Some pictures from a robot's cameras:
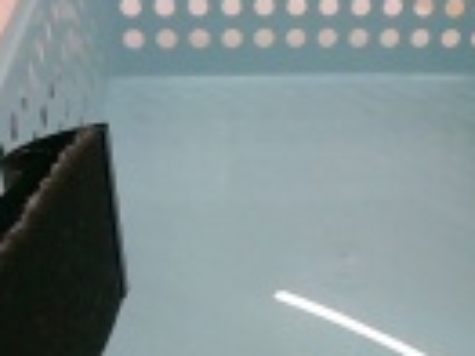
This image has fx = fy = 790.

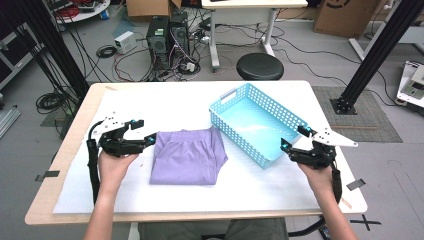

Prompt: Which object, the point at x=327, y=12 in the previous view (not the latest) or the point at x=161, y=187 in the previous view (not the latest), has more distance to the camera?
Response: Looks like the point at x=327, y=12 in the previous view (not the latest).

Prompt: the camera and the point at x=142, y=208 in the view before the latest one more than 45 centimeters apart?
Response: No.

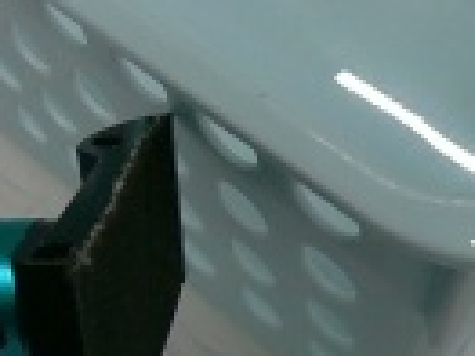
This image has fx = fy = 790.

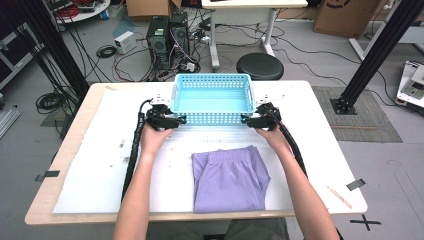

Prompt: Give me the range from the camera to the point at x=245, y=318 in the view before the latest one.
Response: Roughly 14.5 centimeters from the viewpoint.

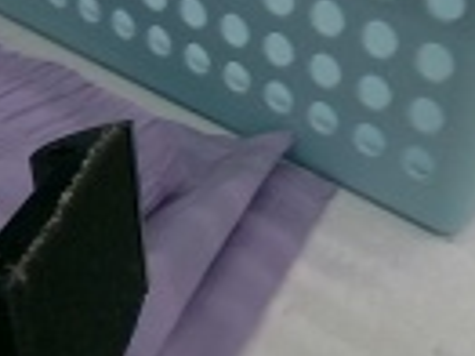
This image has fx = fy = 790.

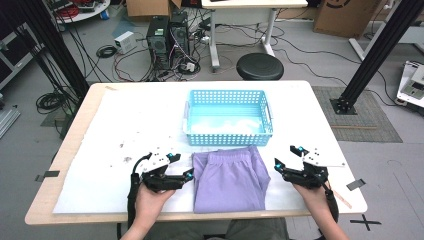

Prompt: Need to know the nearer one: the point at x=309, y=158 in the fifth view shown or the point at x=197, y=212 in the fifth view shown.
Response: The point at x=197, y=212 in the fifth view shown.

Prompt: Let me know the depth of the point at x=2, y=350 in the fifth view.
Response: Approximately 7.7 centimeters.

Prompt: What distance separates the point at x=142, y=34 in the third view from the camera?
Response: The camera is 10.2 centimeters from the point at x=142, y=34 in the third view.

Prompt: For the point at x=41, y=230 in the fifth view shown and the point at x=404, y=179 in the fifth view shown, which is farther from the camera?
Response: The point at x=404, y=179 in the fifth view shown, it's more distant.

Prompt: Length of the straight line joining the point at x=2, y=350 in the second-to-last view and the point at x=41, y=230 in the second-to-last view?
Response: Straight line: 1.3 centimeters.

